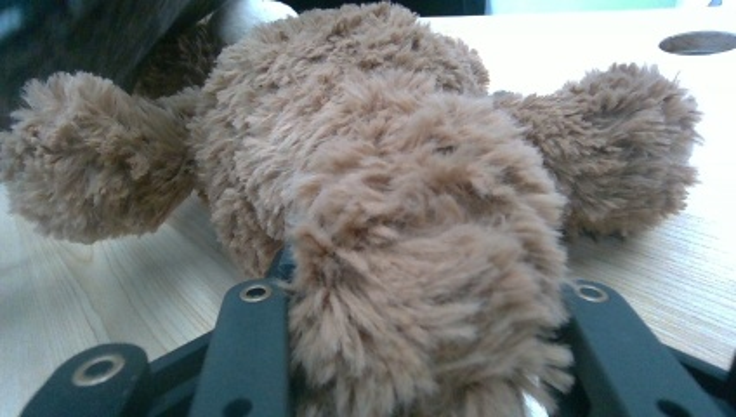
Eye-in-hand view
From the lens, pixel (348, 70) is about 10.2 cm away.
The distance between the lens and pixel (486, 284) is 6.3 cm.
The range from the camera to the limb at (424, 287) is 6.3 cm.
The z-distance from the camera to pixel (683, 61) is 28.0 cm.
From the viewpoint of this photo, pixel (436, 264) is 6.5 cm away.
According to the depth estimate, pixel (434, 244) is 6.7 cm from the camera.
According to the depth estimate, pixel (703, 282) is 14.8 cm from the camera.
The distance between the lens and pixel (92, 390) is 4.9 cm.
